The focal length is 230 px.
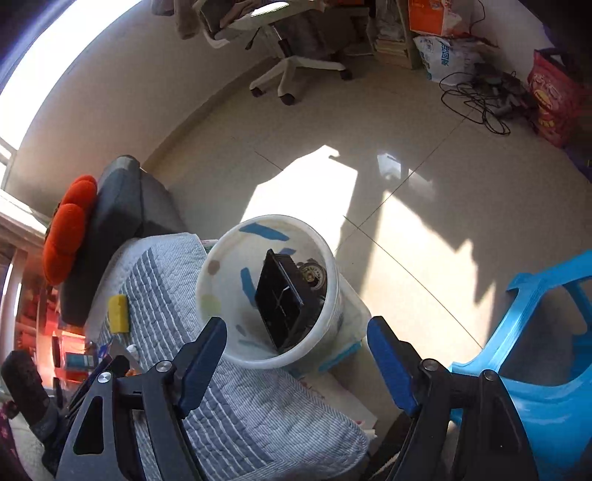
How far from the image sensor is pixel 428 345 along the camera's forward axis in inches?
16.42

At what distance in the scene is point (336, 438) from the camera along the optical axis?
226 mm

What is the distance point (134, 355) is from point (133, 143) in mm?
1384

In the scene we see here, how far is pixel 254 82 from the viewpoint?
3.305 feet

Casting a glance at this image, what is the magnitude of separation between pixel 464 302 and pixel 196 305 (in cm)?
53.4

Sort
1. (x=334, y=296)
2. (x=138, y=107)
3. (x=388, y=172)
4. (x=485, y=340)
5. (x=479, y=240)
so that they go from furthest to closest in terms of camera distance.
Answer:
(x=138, y=107) → (x=388, y=172) → (x=479, y=240) → (x=485, y=340) → (x=334, y=296)

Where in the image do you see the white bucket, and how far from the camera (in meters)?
[218, 292], 0.319 meters

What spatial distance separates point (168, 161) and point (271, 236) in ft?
4.188

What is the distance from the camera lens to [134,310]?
40.9cm

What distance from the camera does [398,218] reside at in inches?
21.31

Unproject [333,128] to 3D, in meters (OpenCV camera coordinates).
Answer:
(0.135, -0.484, 0.742)

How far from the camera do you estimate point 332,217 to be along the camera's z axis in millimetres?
614

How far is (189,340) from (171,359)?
6.4 centimetres

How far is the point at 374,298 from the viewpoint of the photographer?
501 millimetres

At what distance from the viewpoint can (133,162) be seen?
0.749 meters

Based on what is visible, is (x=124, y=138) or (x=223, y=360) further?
(x=124, y=138)

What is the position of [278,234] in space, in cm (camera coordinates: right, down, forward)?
(-2.6, -3.5, 32.2)

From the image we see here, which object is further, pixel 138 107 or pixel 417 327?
pixel 138 107
